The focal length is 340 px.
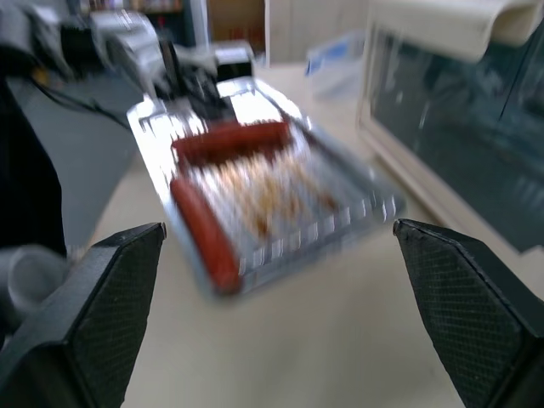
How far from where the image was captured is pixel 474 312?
0.066 m

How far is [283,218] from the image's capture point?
0.245 m

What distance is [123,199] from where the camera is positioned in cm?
33.4

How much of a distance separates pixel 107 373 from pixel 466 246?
7.8 cm

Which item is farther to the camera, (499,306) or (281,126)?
(281,126)

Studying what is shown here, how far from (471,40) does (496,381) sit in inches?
6.88

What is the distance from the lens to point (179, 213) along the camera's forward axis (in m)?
0.234

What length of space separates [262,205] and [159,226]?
158 millimetres

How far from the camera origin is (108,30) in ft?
1.145

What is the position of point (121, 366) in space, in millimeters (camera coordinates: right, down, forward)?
(-31, 34, 70)

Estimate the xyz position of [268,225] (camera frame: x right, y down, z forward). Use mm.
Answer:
(0, 15, 238)

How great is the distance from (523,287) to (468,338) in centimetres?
1.5

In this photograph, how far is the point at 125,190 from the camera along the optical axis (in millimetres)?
343

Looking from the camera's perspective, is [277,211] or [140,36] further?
[140,36]

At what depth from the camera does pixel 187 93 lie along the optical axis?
0.354 meters

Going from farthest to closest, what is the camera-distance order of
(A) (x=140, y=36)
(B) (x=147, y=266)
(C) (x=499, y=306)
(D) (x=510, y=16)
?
(A) (x=140, y=36)
(D) (x=510, y=16)
(B) (x=147, y=266)
(C) (x=499, y=306)

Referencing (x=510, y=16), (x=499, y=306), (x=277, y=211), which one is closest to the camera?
(x=499, y=306)

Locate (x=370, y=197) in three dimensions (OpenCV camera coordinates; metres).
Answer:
(0.080, -0.005, 0.262)

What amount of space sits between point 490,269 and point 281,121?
11.11 inches

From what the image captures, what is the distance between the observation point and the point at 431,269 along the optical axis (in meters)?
0.082

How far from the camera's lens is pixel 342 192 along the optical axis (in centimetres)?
26.8

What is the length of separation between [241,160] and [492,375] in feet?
0.858
